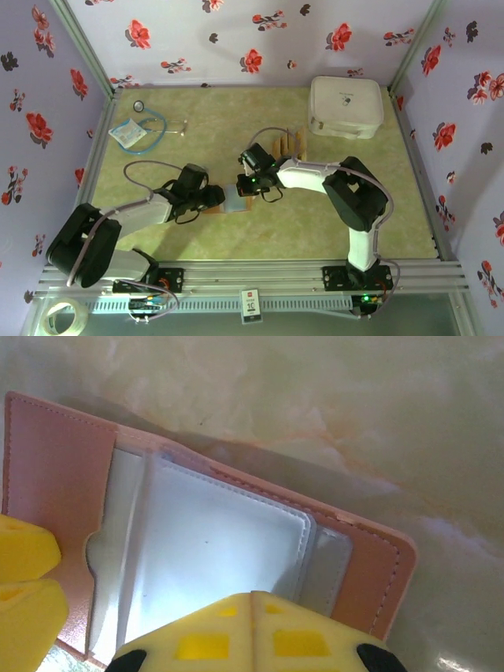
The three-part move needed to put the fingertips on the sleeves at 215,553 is 0.4in left, 0.2in up and 0.7in forward.
